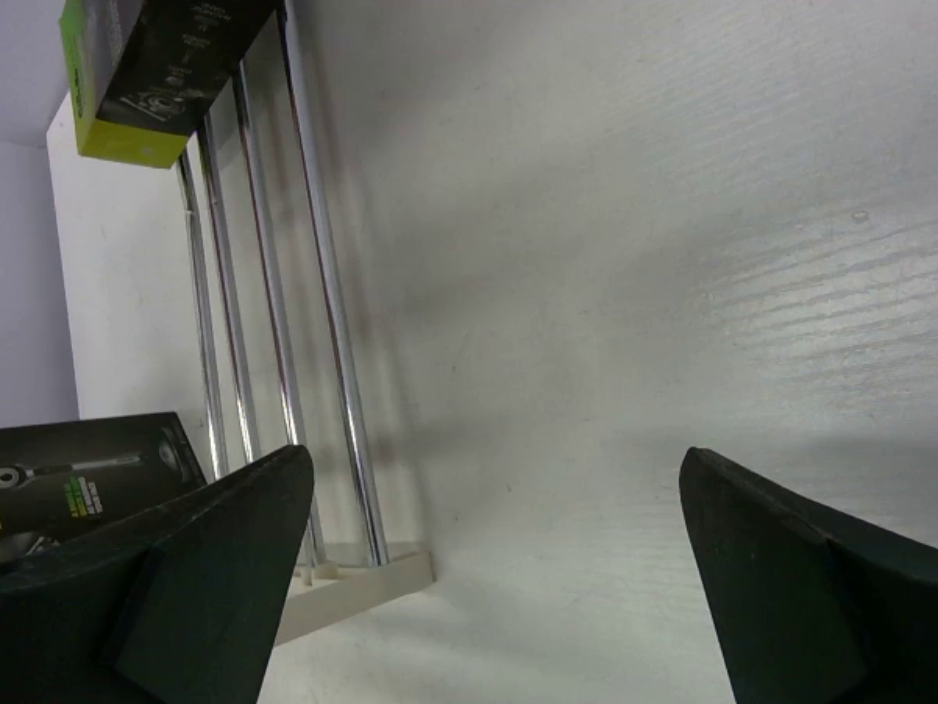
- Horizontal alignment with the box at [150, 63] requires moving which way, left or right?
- left
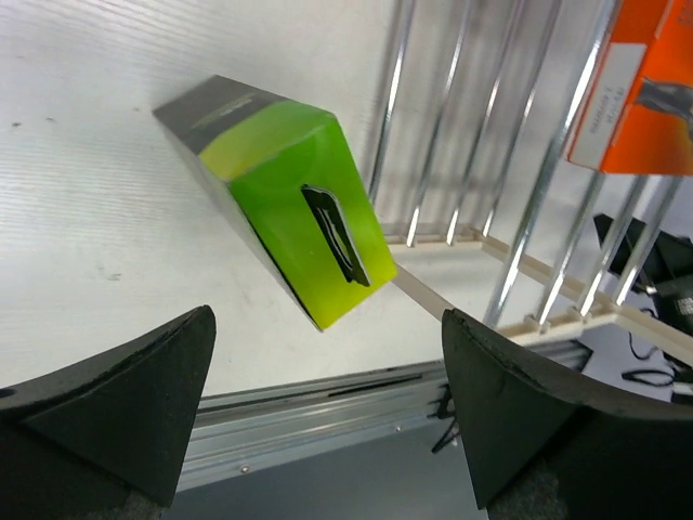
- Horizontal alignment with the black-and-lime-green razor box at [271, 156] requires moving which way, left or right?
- left
